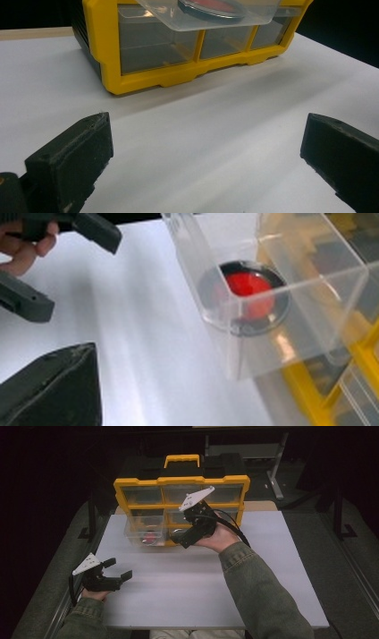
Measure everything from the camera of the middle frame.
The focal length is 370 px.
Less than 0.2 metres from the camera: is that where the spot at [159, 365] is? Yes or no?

No.

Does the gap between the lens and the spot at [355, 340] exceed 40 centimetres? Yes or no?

No.

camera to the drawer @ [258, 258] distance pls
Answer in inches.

Roughly 11.3 inches from the viewpoint.

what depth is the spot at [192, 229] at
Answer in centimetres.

The spot at [192, 229] sits about 18.4 centimetres away.

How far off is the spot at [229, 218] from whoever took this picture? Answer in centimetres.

Looks like 26.9 centimetres.

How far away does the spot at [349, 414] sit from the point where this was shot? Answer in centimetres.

26.9 centimetres from the camera.

